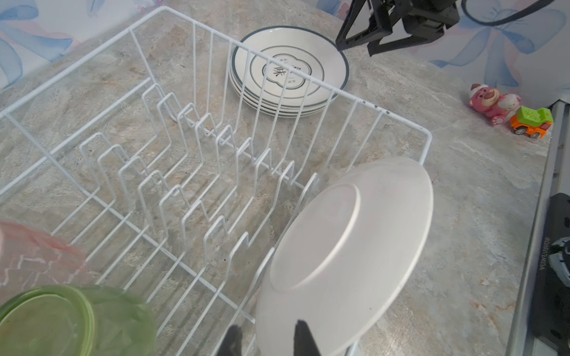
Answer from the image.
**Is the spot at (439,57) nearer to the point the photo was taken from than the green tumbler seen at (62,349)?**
no

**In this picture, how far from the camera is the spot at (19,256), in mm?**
165 mm, roughly.

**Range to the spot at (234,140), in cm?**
About 35.4 cm from the camera.

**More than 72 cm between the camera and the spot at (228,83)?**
no

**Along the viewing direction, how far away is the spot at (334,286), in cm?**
It's roughly 14.8 cm from the lens.

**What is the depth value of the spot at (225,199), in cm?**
31.2 cm.

